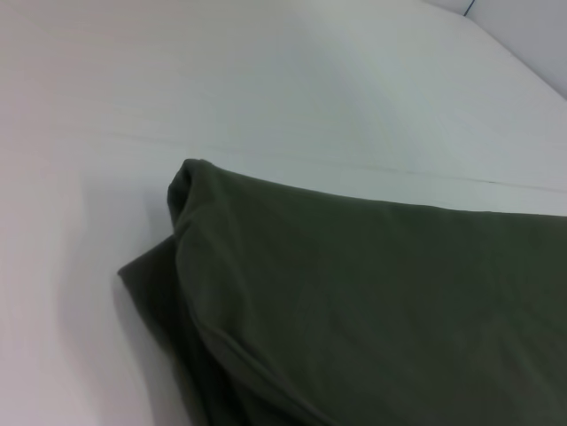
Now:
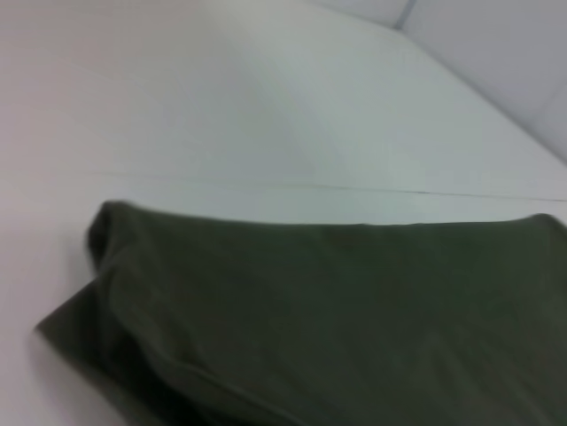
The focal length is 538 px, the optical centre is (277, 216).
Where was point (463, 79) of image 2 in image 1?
[533, 71]
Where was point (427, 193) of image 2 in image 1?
[492, 182]
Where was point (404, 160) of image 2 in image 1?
[469, 148]
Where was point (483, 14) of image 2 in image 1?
out of view
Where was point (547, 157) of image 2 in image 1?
out of view
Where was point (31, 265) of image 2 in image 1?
[115, 216]
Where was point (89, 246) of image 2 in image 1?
[169, 202]
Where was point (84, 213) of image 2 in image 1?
[162, 173]
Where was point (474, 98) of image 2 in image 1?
[543, 92]
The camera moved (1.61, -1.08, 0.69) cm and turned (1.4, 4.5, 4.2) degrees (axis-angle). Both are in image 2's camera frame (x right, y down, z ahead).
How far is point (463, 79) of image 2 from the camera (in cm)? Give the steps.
Match in image 1: (533, 71)
Lens distortion: small
Corrected for the turn = (533, 71) rotated by (-1.4, -4.5, -4.2) degrees = (471, 73)
Disparity in x = 471 − 463 = 8 px, too small to triangulate
Estimated depth ≈ 103.1 cm
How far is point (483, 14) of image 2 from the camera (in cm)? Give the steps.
Match in image 1: out of view, so can't triangulate
Estimated depth ≈ 99.2 cm
